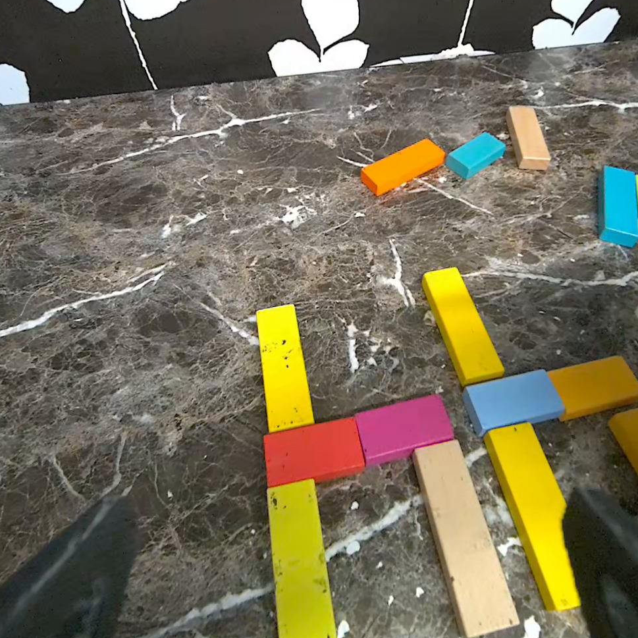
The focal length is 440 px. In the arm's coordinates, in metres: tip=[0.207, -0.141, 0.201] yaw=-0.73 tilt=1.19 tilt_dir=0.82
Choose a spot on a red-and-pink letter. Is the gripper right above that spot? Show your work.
Red-and-pink letter: at (314, 451)
Going straight down, the gripper lands at: (330, 607)
Error right in the picture ≈ -0.011 m
Error up in the picture ≈ 0.074 m
Picture right, in the arm's axes = (cos(yaw), sin(yaw)) = (cos(-0.73), sin(-0.73)) = (0.745, -0.667)
Picture up, in the arm's axes = (-sin(yaw), cos(yaw)) = (0.667, 0.745)
Move = error right × picture right + error up × picture up = -0.011 × (0.745, -0.667) + 0.074 × (0.667, 0.745) = (0.041, 0.062) m
New position = tip + move = (0.207, -0.141) + (0.041, 0.062) = (0.248, -0.079) m
Distance to move = √(0.041² + 0.062²) = 0.074 m
Lined up (within 0.02 m)? 0.074 ≥ 0.02, so no
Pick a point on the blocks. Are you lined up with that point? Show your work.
Blocks: at (403, 166)
Going straight down, the gripper lands at: (330, 607)
Error right in the picture ≈ 0.070 m
Error up in the picture ≈ 0.340 m
Picture right, in the arm's axes = (cos(yaw), sin(yaw)) = (cos(-0.73), sin(-0.73)) = (0.745, -0.667)
Picture up, in the arm's axes = (-sin(yaw), cos(yaw)) = (0.667, 0.745)
Move = error right × picture right + error up × picture up = 0.070 × (0.745, -0.667) + 0.340 × (0.667, 0.745) = (0.279, 0.207) m
New position = tip + move = (0.207, -0.141) + (0.279, 0.207) = (0.486, 0.066) m
Distance to move = √(0.279² + 0.207²) = 0.347 m
Lined up (within 0.02 m)? 0.347 ≥ 0.02, so no
